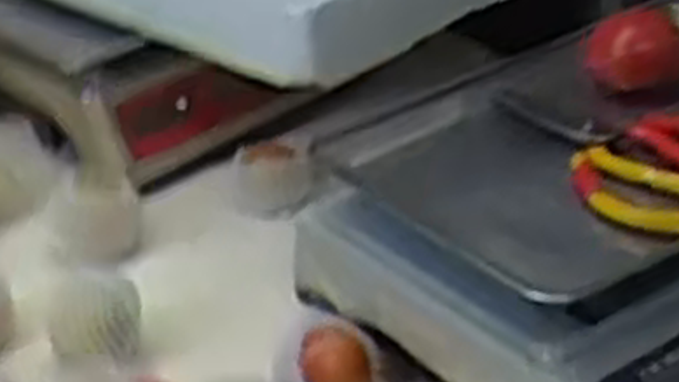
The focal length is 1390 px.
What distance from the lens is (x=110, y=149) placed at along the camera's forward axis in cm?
115.2

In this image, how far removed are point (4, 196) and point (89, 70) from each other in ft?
0.470

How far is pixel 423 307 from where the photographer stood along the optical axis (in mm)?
790

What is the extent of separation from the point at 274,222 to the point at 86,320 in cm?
20.2

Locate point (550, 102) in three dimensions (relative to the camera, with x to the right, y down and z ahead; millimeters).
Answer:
(137, -58, 908)

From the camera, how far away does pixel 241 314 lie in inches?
39.69

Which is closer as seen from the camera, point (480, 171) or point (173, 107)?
point (480, 171)

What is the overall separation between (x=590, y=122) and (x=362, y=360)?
208 millimetres

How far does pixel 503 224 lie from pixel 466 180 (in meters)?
0.049

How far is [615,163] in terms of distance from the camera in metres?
0.840

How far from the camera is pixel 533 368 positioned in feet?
2.365

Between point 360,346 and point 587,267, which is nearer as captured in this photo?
point 587,267

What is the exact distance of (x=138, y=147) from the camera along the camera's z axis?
3.650 ft

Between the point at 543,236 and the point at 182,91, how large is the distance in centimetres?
41.5

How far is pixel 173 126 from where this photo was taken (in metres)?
1.121

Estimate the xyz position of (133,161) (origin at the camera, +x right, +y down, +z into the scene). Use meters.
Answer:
(-0.163, -0.023, 1.113)

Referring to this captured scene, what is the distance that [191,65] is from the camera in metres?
1.103

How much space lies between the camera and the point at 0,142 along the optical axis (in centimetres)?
129.4

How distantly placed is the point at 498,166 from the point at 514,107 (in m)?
0.071

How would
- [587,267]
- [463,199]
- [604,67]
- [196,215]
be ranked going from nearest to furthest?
[587,267], [463,199], [604,67], [196,215]

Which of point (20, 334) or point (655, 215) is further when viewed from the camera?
point (20, 334)

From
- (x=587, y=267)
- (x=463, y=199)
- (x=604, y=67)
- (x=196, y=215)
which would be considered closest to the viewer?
(x=587, y=267)

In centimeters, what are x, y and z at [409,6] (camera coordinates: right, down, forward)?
(5.0, -13.1, 99.5)
